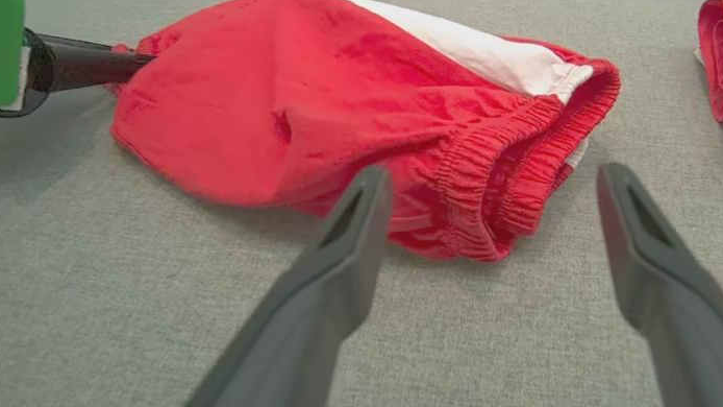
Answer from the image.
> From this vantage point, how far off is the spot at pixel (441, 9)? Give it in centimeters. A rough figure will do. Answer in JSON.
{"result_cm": 40}
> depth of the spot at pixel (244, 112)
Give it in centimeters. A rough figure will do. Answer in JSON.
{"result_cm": 28}
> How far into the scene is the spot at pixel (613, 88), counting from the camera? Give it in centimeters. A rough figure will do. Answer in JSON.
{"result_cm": 22}
